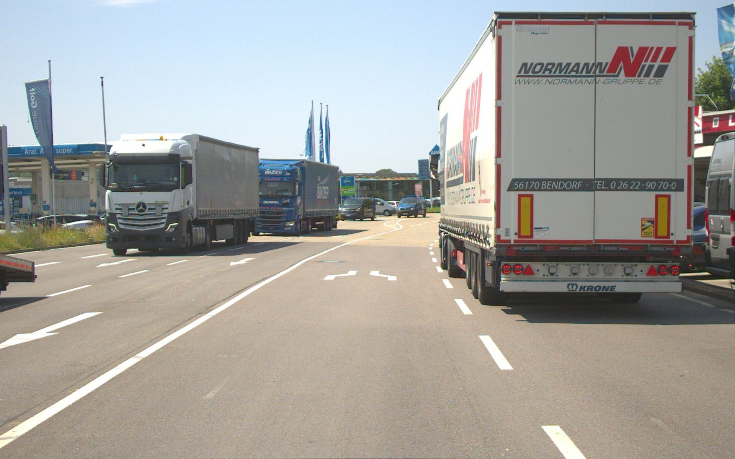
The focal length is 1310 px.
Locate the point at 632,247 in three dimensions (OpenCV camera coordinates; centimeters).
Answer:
(330, 27, 1619)

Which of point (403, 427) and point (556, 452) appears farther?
point (403, 427)

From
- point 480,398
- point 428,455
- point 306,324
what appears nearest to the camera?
point 428,455

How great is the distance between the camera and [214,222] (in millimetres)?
45288

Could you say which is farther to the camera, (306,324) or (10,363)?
(306,324)

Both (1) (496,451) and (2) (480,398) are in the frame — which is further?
(2) (480,398)

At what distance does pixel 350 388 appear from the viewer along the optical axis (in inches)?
428

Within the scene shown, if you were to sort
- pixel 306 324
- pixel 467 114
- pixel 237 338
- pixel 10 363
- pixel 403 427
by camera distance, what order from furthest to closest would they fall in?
pixel 467 114 > pixel 306 324 > pixel 237 338 > pixel 10 363 > pixel 403 427

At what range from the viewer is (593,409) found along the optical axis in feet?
32.2

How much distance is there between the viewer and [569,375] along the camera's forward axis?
11.9 metres

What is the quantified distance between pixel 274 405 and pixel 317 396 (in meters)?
0.61

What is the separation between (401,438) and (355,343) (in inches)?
229

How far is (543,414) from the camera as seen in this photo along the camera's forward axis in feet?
31.8

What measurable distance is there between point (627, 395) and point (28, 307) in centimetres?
1201

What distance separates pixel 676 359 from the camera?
12.9 m

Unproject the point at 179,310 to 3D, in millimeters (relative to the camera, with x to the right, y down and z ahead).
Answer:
(-2607, 1200, 18434)

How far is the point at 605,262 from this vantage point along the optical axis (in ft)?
65.1

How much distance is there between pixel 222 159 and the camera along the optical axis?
46.4 meters

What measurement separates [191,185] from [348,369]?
30.1 m

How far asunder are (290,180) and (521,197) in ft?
170

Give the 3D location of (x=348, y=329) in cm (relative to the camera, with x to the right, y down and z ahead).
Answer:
(-20, 128, 1606)

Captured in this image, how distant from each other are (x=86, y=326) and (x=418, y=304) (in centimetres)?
552

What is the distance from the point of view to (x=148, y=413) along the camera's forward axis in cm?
951
